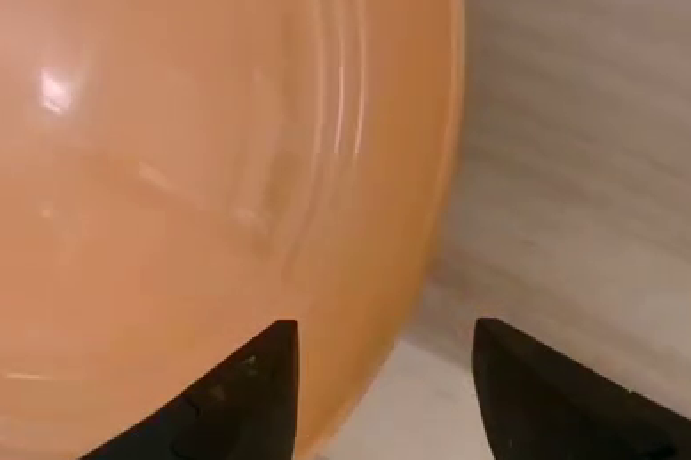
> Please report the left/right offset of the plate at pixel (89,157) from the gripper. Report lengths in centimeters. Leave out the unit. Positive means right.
-8
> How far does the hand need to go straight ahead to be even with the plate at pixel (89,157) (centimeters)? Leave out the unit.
6
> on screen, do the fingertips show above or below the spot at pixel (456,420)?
above
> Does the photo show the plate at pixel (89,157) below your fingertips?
no
